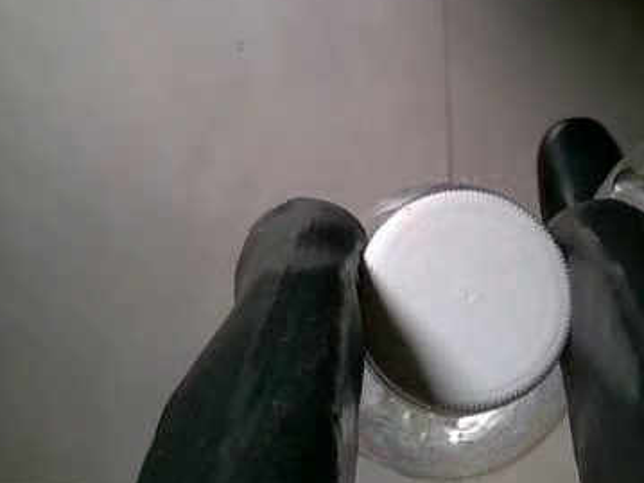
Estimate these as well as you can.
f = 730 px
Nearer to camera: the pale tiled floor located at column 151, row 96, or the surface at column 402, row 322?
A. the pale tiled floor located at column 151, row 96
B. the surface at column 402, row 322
B.
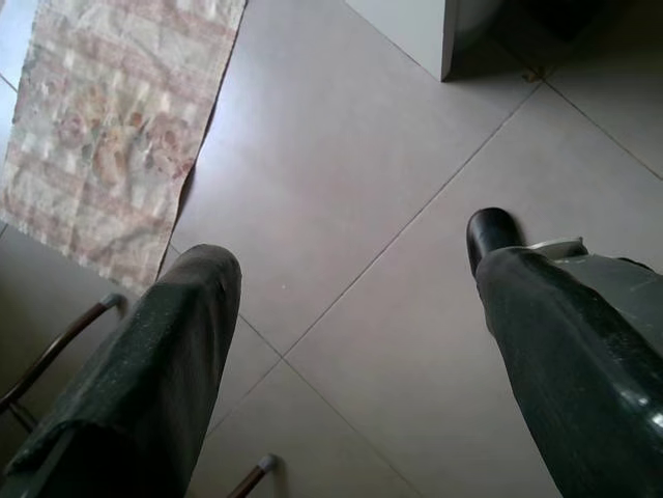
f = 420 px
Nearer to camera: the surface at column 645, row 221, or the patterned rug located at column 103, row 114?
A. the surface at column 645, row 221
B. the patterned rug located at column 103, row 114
A.
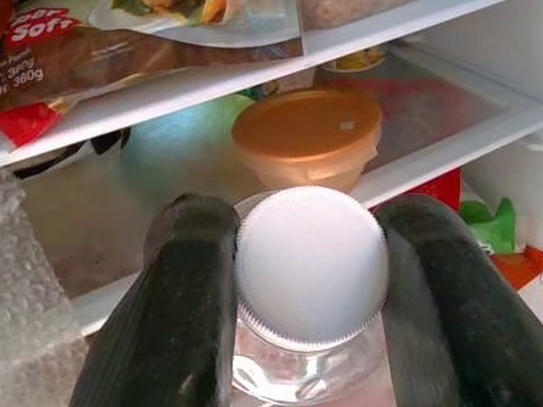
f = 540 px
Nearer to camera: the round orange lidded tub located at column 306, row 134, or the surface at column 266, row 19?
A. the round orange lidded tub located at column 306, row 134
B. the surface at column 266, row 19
B.
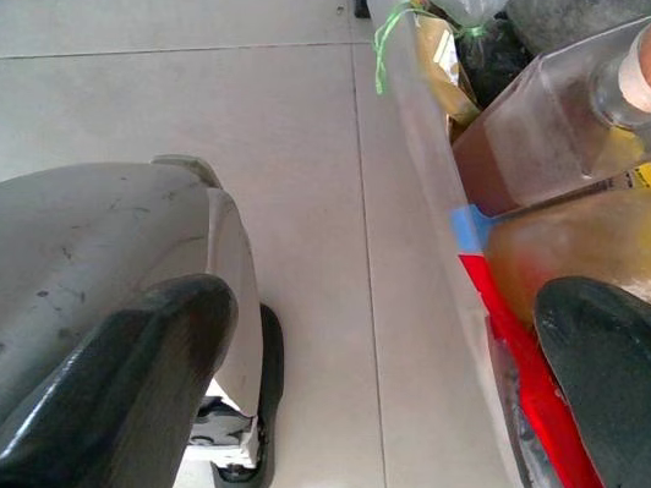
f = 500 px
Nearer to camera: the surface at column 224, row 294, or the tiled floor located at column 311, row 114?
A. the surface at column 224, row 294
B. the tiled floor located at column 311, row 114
A.
